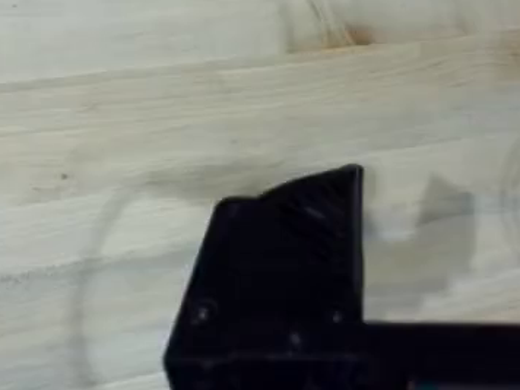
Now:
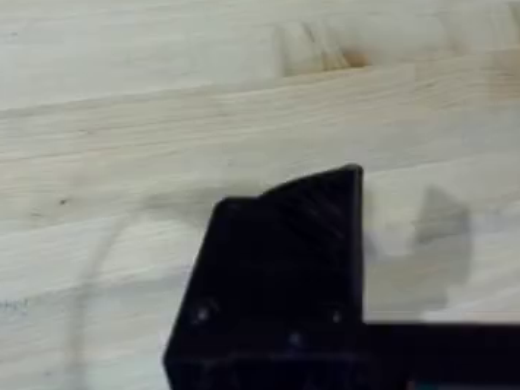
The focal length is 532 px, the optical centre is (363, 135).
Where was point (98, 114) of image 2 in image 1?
[100, 89]
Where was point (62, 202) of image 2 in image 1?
[63, 177]
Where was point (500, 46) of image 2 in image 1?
[509, 24]
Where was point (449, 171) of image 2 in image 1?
[454, 151]
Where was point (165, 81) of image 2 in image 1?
[168, 56]
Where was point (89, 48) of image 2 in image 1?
[91, 22]
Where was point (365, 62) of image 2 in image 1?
[371, 39]
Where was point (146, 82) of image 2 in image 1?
[149, 57]
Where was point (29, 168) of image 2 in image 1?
[31, 142]
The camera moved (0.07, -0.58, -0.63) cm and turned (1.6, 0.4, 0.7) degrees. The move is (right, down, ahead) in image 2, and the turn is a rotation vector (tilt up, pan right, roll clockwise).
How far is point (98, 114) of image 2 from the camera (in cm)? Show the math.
In image 1: (100, 89)
Lens distortion: small
Without the rotation = (100, 89) rotated by (-1.6, -0.4, -0.7) degrees = (95, 107)
Shift in y = 107 - 114 = -7 px, too small to triangulate
Depth ≈ 41.7 cm
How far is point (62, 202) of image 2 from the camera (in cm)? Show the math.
In image 1: (63, 177)
Lens distortion: small
Without the rotation = (63, 177) rotated by (-1.6, -0.4, -0.7) degrees = (58, 196)
Shift in y = 196 - 202 = -6 px, too small to triangulate
Depth ≈ 40.2 cm
